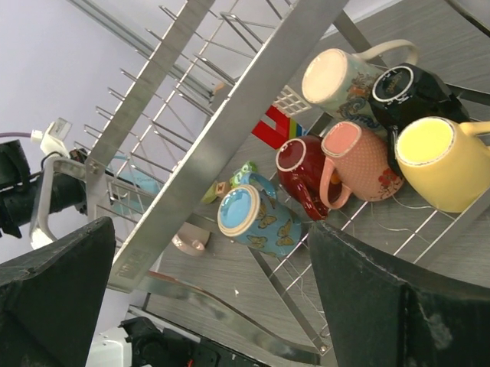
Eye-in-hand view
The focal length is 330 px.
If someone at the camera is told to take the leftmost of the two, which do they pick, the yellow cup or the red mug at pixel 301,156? the red mug
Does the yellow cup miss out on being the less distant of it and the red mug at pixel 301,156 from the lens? no
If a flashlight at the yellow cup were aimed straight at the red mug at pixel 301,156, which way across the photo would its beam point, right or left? left
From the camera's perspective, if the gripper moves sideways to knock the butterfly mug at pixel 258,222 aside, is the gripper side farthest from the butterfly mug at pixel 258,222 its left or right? left
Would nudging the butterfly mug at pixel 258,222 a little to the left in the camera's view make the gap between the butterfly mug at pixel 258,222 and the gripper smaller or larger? smaller
